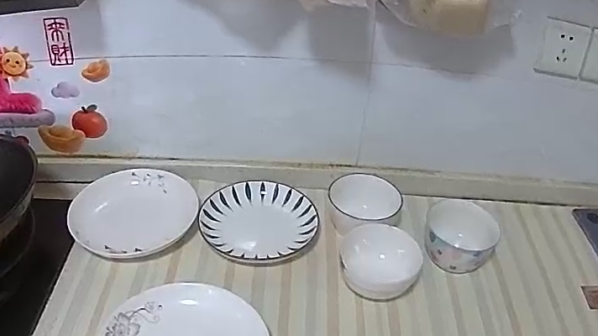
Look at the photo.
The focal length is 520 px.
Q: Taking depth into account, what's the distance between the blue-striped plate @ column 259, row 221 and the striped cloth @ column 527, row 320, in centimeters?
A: approximately 42.6 centimeters
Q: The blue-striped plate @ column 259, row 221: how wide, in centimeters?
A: approximately 18.5 centimeters
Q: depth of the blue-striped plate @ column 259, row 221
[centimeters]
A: approximately 79.1 centimeters
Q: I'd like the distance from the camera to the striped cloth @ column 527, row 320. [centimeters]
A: approximately 62.2 centimeters
